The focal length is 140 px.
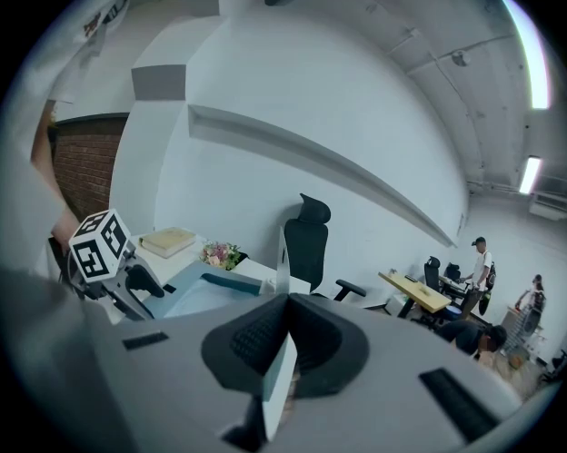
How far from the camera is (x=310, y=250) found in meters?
0.906

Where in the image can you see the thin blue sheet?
(276,377)

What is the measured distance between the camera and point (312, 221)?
35.15 inches

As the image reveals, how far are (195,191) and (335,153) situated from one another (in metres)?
0.959

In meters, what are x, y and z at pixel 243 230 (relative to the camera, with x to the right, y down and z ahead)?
(-0.288, 0.026, 0.953)

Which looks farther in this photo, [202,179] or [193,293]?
[202,179]

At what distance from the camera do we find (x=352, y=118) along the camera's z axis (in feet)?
2.455

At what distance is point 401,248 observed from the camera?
4.850ft

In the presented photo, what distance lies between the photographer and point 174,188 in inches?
28.73

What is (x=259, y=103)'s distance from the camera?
61.1 cm

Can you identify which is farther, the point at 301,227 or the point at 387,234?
the point at 387,234

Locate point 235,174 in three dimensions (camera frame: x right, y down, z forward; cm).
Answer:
(-31.3, -33.7, 83.7)

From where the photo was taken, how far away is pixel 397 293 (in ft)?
5.995

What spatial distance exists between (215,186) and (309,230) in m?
0.683

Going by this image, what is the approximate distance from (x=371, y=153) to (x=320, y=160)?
404mm

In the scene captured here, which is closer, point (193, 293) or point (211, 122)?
point (193, 293)

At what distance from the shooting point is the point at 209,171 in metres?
0.791

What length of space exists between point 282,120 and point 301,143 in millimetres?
210
